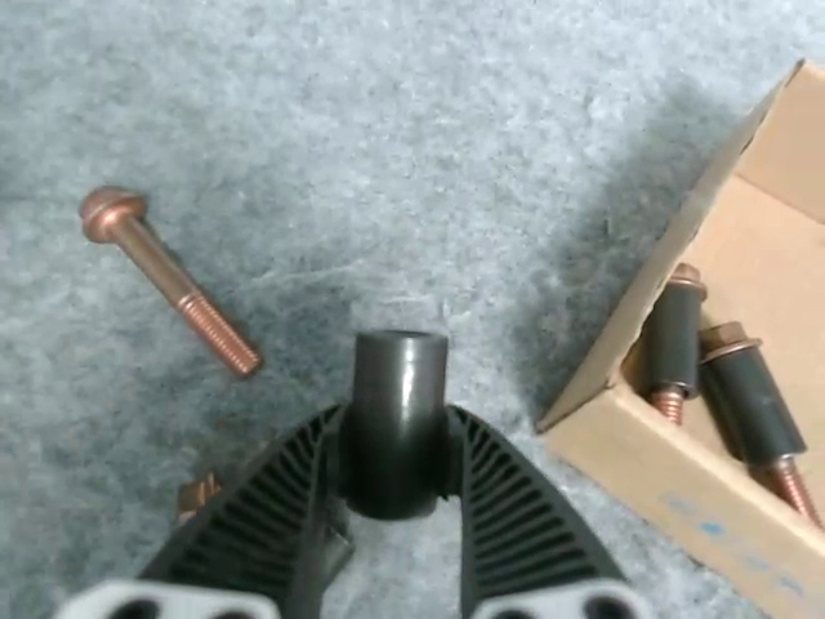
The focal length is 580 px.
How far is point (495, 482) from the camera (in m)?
0.102
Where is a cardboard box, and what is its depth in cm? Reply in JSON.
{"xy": [683, 482], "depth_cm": 13.9}
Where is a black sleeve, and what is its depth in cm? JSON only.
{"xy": [398, 401], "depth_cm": 11.5}
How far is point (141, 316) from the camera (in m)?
0.173
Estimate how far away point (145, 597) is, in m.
0.069
